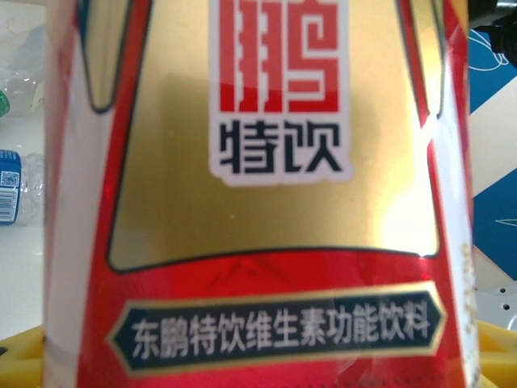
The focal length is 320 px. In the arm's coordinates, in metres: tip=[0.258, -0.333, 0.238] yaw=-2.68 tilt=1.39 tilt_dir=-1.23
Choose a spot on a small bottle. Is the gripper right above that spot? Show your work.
Small bottle: at (22, 173)
Going straight down, the gripper lands at: (264, 311)
Error right in the picture ≈ -0.137 m
Error up in the picture ≈ 0.172 m
Picture right, in the arm's axes = (cos(yaw), sin(yaw)) = (cos(-2.68), sin(-2.68)) = (-0.895, -0.445)
Picture up, in the arm's axes = (-sin(yaw), cos(yaw)) = (0.445, -0.895)
Move = error right × picture right + error up × picture up = -0.137 × (-0.895, -0.445) + 0.172 × (0.445, -0.895) = (0.199, -0.093) m
Goal = tip + move = (0.258, -0.333) + (0.199, -0.093) = (0.457, -0.426) m
Distance to move = √(0.199² + (-0.093)²) = 0.220 m
Lined up (within 0.02 m)? 0.220 ≥ 0.02, so no
